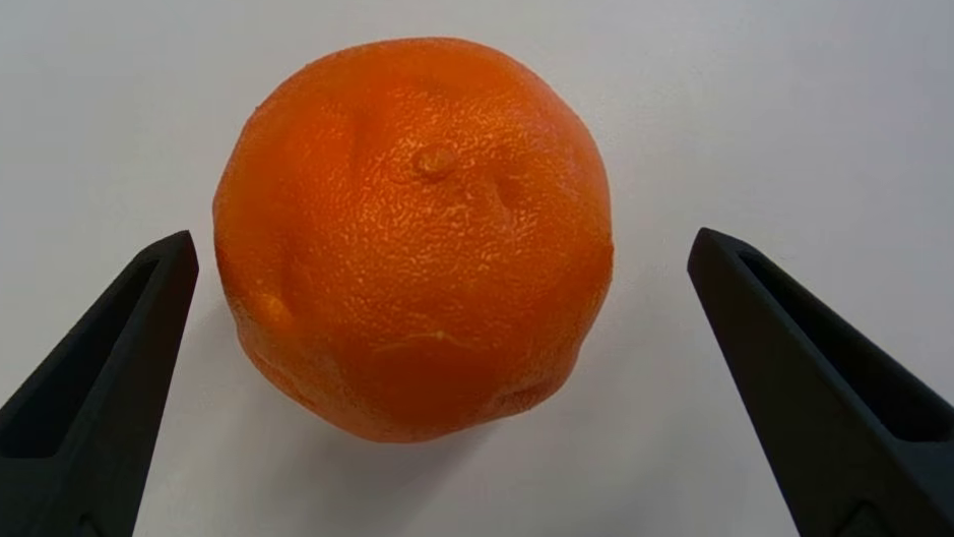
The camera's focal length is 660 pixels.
Compared to 3 cm, is the orange at (415, 238) wider? Return JSON. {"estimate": true}
